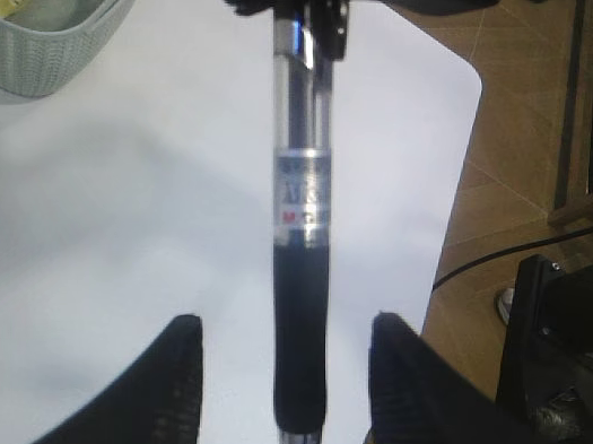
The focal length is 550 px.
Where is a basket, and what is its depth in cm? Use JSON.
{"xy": [40, 52], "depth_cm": 35.8}
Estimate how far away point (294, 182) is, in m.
0.098
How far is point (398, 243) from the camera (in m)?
0.509
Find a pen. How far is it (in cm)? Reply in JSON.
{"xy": [301, 294], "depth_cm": 10.1}
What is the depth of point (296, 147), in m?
0.097
